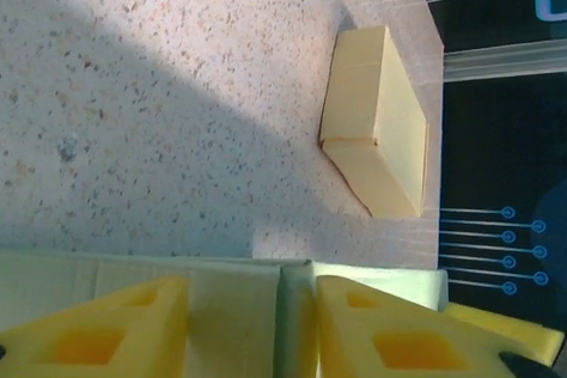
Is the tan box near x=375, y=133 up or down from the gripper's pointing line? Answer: down
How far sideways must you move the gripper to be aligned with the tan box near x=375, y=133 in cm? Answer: 8.5 cm to the right
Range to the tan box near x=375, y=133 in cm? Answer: 32.0 cm
